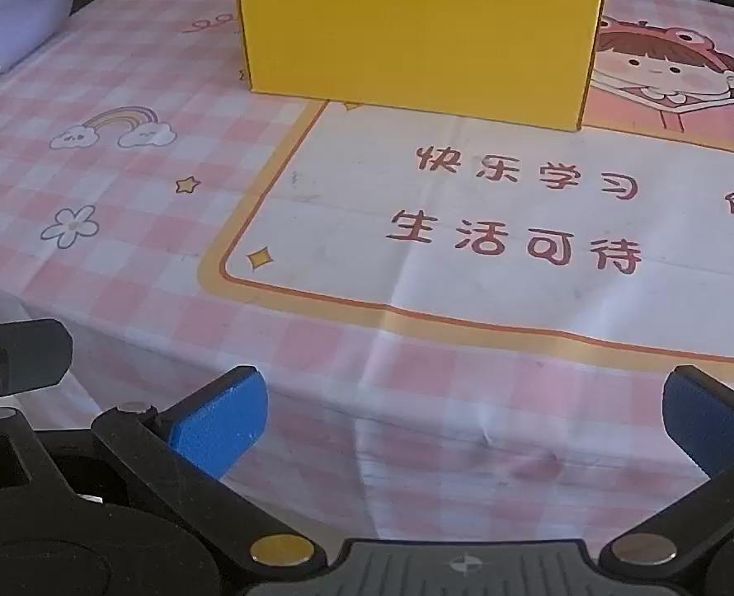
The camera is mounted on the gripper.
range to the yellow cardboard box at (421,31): 0.359 meters
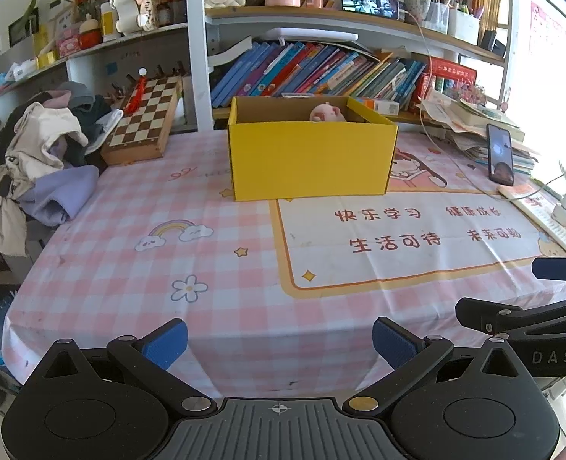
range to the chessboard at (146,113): 0.576 meters
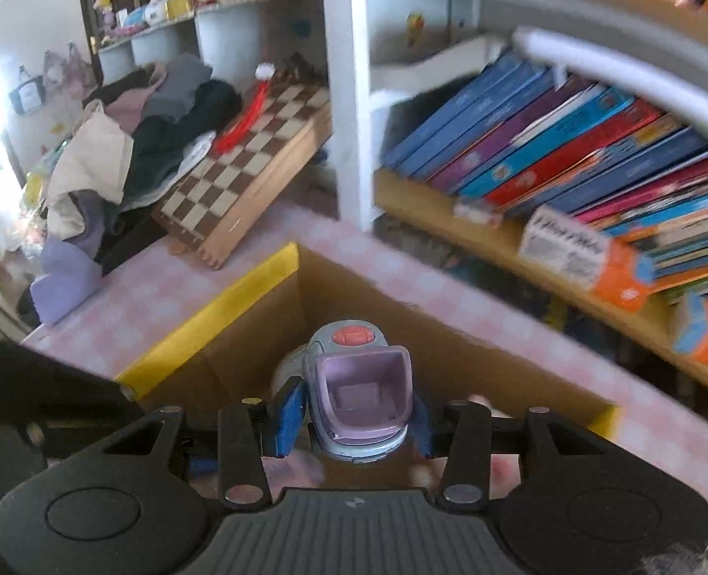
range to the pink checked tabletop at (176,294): 0.396 meters
